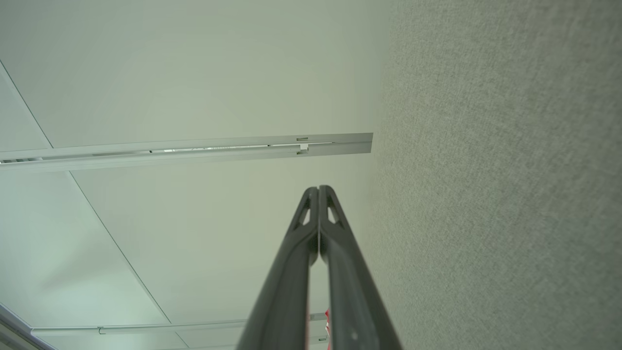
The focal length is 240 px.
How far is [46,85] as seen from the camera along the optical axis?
61.1 cm

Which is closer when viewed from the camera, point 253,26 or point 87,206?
point 253,26

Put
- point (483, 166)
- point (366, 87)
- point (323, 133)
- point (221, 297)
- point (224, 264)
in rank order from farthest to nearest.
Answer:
point (221, 297)
point (224, 264)
point (323, 133)
point (366, 87)
point (483, 166)

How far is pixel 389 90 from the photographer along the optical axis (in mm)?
329

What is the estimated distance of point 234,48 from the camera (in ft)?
1.950

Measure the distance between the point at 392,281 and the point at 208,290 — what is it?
1.046 meters

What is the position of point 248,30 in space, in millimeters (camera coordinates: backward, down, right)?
(-573, -351, -149)

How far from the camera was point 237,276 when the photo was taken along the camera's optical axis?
106.0 centimetres

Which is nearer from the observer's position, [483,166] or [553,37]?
[553,37]

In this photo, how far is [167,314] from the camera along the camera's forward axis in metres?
1.217

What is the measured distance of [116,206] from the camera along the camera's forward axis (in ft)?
2.649

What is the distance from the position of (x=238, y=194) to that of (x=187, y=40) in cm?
48.0

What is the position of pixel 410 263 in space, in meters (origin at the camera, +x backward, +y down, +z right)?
(-0.270, 0.101, 0.115)

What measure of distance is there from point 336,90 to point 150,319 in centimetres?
135.8

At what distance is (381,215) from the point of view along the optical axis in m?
0.365

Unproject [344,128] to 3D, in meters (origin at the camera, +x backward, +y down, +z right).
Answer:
(-0.725, -0.140, 0.106)

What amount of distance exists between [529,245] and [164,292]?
1.359 metres

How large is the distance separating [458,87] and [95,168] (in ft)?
3.106

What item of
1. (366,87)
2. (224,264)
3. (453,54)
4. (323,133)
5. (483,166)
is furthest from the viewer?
(224,264)

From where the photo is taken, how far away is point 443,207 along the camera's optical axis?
0.676ft

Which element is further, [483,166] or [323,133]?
[323,133]

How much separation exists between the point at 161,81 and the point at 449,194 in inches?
28.39

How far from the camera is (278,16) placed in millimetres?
561
